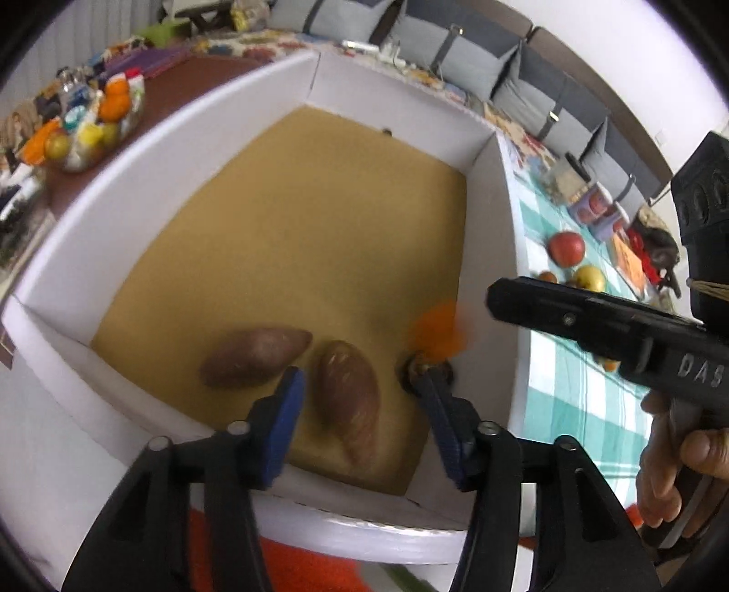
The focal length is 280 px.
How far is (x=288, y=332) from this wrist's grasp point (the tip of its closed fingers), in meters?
0.079

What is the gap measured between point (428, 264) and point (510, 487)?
25.8 centimetres

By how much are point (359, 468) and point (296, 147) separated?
35.4 cm

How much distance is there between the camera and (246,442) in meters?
0.070

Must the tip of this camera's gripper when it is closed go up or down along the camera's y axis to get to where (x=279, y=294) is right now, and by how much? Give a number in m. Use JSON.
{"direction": "up", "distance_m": 0.041}

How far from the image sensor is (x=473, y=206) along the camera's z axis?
330 mm

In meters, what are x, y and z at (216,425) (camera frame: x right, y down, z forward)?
(-0.104, 0.089, 0.169)

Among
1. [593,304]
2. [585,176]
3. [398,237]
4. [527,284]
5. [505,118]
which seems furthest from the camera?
[505,118]

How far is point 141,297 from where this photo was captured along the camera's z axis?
185 mm

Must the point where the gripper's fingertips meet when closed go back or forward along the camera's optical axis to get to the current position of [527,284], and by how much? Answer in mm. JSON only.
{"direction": "back", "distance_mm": 25}

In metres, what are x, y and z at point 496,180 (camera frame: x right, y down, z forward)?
(0.158, -0.142, 0.279)

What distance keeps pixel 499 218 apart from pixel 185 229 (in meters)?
0.304

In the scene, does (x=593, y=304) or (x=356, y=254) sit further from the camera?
(x=356, y=254)

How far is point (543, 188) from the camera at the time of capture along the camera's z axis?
0.513 meters

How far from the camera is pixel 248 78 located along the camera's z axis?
21.1cm

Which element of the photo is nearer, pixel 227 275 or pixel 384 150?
pixel 227 275

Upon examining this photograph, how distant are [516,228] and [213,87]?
0.741 m

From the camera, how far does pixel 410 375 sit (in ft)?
0.721

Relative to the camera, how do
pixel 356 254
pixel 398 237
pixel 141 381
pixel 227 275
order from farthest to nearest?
pixel 398 237, pixel 356 254, pixel 227 275, pixel 141 381

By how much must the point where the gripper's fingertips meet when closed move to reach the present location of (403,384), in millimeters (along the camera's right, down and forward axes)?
(35, 34, 95)

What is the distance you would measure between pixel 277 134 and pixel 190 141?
0.157 m

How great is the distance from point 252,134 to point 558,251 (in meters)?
0.486

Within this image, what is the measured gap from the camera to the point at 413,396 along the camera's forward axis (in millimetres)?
224

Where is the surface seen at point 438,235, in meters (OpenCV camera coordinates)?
(0.090, -0.078, 0.316)

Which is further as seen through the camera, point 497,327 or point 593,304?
point 497,327

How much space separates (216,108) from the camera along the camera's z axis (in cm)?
19.1

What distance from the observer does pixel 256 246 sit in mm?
239
